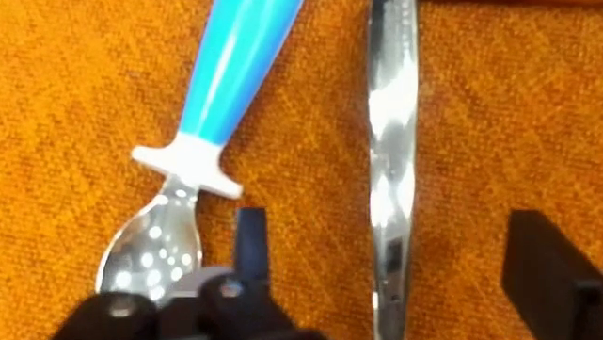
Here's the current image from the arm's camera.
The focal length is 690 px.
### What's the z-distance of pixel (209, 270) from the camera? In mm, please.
I'd say 165 millimeters.

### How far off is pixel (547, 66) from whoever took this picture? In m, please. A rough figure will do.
Approximately 0.19 meters.

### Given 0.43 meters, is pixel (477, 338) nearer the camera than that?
Yes.

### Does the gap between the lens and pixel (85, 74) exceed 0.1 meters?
Yes.

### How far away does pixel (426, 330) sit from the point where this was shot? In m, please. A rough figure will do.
The depth is 0.18 meters.

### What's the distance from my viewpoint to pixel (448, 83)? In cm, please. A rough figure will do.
19 centimeters.

